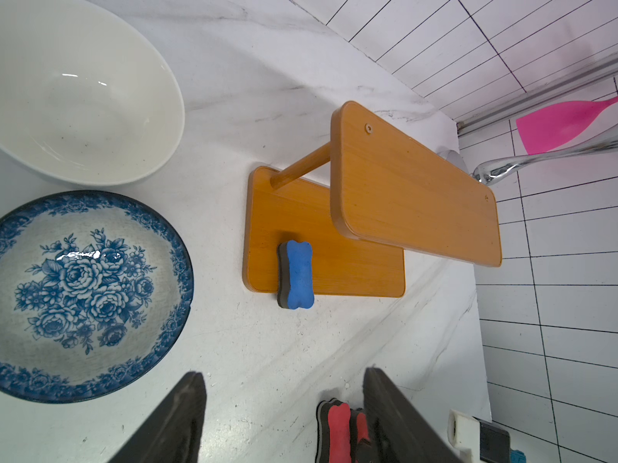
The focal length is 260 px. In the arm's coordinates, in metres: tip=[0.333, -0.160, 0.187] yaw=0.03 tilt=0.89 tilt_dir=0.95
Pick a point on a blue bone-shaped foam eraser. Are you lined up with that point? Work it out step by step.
Blue bone-shaped foam eraser: pixel (296, 253)
Where the gripper would land if it went straight down: (180, 335)
Error right in the picture ≈ 0.126 m
Error up in the picture ≈ 0.066 m
Picture right, in the arm's axes = (cos(yaw), sin(yaw)) = (cos(0.03), sin(0.03)) = (1.000, 0.030)
Picture up, in the arm's axes = (-sin(yaw), cos(yaw)) = (-0.030, 1.000)
Move = error right · picture right + error up · picture up = 0.126 · (1.000, 0.030) + 0.066 · (-0.030, 1.000) = (0.124, 0.070) m
Goal = tip + move = (0.333, -0.160) + (0.124, 0.070) = (0.457, -0.090) m
Length of the move = √(0.124² + 0.070²) = 0.142 m
Lined up (within 0.02 m)? 0.142 ≥ 0.02, so no
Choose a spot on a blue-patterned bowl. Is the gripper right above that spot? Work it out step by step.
Blue-patterned bowl: pixel (72, 290)
Where the gripper would land if it went straight down: (180, 335)
Error right in the picture ≈ -0.066 m
Error up in the picture ≈ 0.031 m
Picture right, in the arm's axes = (cos(yaw), sin(yaw)) = (cos(0.03), sin(0.03)) = (1.000, 0.030)
Picture up, in the arm's axes = (-sin(yaw), cos(yaw)) = (-0.030, 1.000)
Move = error right · picture right + error up · picture up = -0.066 · (1.000, 0.030) + 0.031 · (-0.030, 1.000) = (-0.067, 0.029) m
Goal = tip + move = (0.333, -0.160) + (-0.067, 0.029) = (0.266, -0.131) m
Length of the move = √((-0.067)² + 0.029²) = 0.073 m
Lined up (within 0.02 m)? 0.073 ≥ 0.02, so no
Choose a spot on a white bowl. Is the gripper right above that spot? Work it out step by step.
White bowl: pixel (67, 87)
Where the gripper would land if it went straight down: (180, 335)
Error right in the picture ≈ -0.087 m
Error up in the picture ≈ 0.181 m
Picture right, in the arm's axes = (cos(yaw), sin(yaw)) = (cos(0.03), sin(0.03)) = (1.000, 0.030)
Picture up, in the arm's axes = (-sin(yaw), cos(yaw)) = (-0.030, 1.000)
Move = error right · picture right + error up · picture up = -0.087 · (1.000, 0.030) + 0.181 · (-0.030, 1.000) = (-0.092, 0.178) m
Goal = tip + move = (0.333, -0.160) + (-0.092, 0.178) = (0.241, 0.018) m
Length of the move = √((-0.092)² + 0.178²) = 0.200 m
Lined up (within 0.02 m)? 0.200 ≥ 0.02, so no
